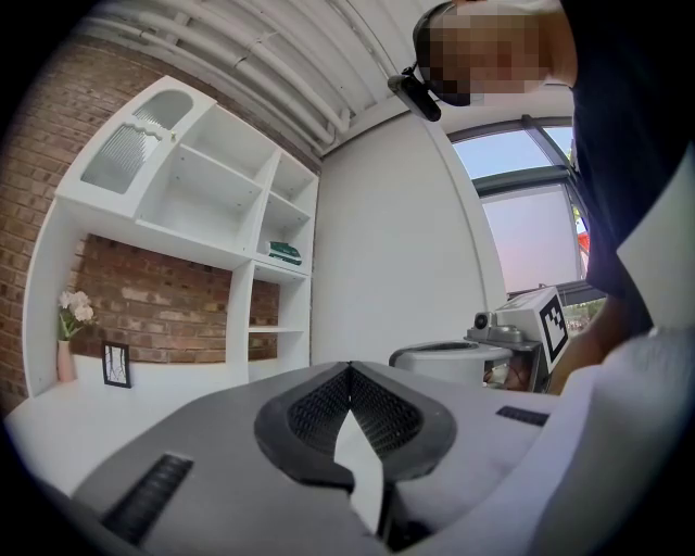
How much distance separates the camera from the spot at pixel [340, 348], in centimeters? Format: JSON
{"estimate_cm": 101.0}
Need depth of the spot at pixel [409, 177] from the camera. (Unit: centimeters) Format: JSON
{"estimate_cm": 99.1}
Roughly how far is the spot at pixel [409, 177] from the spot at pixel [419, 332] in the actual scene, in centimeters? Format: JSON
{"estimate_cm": 99.7}
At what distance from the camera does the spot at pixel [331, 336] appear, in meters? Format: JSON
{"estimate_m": 1.065}
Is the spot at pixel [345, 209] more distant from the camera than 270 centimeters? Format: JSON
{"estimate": false}
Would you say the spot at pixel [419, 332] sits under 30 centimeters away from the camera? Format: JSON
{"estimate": false}
